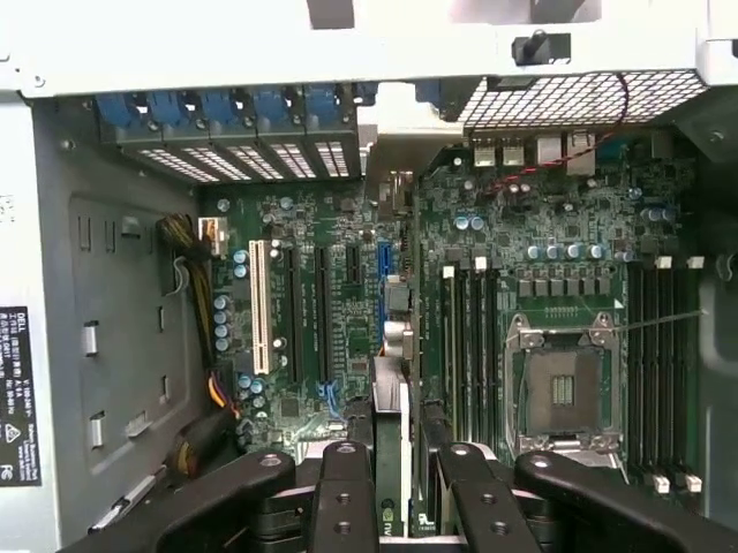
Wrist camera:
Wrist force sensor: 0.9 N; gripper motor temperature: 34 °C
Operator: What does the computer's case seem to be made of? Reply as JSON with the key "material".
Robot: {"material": "metal"}
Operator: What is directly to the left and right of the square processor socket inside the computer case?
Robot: There are rows of long, dark memory slots on both sides of the socket.
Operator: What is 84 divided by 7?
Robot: 12
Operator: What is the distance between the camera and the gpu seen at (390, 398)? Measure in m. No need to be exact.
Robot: 0.14
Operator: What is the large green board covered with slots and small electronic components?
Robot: A computer motherboard
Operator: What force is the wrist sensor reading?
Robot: The wrist force sensor is reading 0.9 N.
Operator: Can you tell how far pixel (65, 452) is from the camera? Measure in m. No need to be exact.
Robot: 0.17
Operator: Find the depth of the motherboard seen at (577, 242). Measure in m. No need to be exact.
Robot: 0.30
